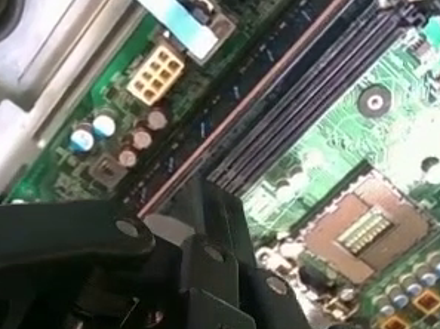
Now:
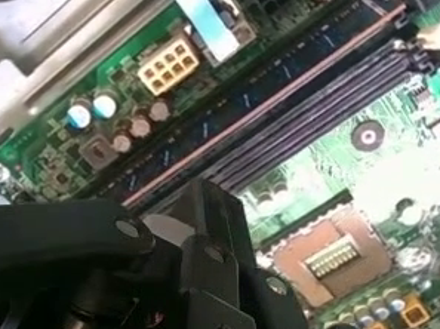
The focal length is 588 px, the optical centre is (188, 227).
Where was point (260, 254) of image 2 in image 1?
[288, 241]
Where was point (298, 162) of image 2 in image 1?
[308, 141]
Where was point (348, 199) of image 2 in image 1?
[368, 169]
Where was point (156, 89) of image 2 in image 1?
[148, 99]
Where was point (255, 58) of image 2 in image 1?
[242, 48]
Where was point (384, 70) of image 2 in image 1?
[374, 31]
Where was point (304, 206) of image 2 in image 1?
[324, 185]
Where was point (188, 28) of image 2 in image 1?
[167, 33]
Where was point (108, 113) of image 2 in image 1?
[109, 131]
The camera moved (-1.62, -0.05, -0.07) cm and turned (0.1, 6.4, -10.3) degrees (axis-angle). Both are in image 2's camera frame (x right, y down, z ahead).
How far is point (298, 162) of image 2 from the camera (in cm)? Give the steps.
Same point in image 1: (308, 141)
Lens distortion: small
Without the rotation = (308, 141) rotated by (-0.1, -6.4, 10.3) degrees = (254, 160)
Shift in x = 254 - 298 = -44 px
Pixels from centre = 254 - 188 = 66 px
Depth = (focal length * move right - pixels from centre * move ahead) / shift = (588 * (-1.62) - 66 * (-0.07)) / (-44) = (-952.56 - (-4.62)) / (-44) = -947.94 / (-44) = 21.5 cm
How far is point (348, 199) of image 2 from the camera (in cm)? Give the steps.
Same point in image 1: (368, 169)
Lens distortion: small
Without the rotation = (368, 169) rotated by (-0.1, -6.4, 10.3) degrees = (306, 198)
Shift in x = 306 - 348 = -42 px
Pixels from centre = 306 - 188 = 118 px
Depth = (focal length * move right - pixels from centre * move ahead) / shift = (588 * (-1.62) - 118 * (-0.07)) / (-42) = (-952.56 - (-8.26)) / (-42) = -944.3 / (-42) = 22.5 cm
